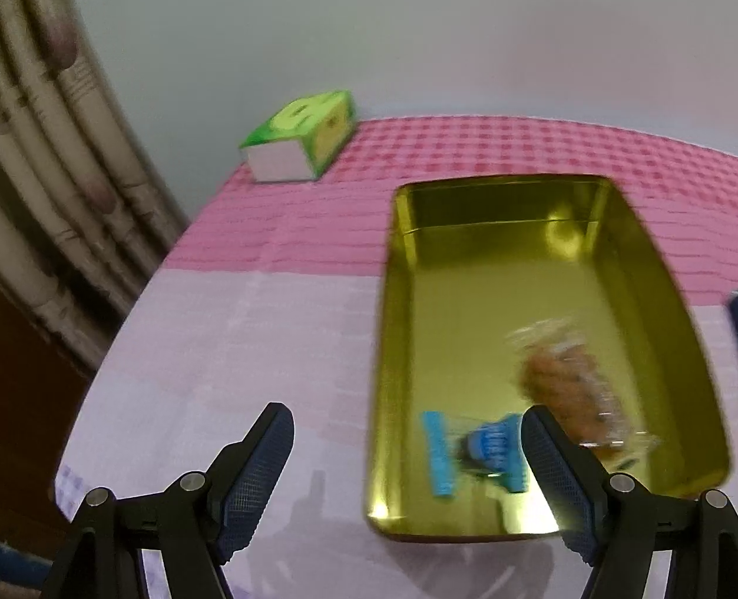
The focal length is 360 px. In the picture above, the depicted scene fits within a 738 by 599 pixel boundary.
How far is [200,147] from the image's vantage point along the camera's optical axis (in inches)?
23.86

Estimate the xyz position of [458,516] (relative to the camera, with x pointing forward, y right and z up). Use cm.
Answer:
(15.9, 4.4, -11.2)

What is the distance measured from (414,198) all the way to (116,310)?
28.44 inches

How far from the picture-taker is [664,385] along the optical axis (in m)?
0.16

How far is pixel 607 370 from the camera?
0.606ft

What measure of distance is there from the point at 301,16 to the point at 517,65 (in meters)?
0.29

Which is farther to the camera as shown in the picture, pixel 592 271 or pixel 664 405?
pixel 592 271

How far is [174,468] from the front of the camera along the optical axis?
0.701 feet

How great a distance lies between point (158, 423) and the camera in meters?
0.24

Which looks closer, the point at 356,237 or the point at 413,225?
the point at 413,225

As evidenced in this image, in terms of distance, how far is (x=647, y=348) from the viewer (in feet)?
0.60

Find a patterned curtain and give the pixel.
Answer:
[22, 160]

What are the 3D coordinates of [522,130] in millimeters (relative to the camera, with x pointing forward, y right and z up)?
(379, 182, 208)

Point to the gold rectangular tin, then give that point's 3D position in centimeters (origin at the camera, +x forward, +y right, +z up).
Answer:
[520, 319], at (22.4, 10.0, -1.3)

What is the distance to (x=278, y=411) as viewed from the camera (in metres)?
0.10

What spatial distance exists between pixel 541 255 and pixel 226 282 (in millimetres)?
274

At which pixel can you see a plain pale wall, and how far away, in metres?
(463, 30), 0.339 metres

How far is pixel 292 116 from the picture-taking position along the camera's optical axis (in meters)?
0.39

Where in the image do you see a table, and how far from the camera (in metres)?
(287, 289), 0.294 metres

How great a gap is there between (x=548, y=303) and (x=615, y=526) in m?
0.20

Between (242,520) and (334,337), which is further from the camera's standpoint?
(334,337)
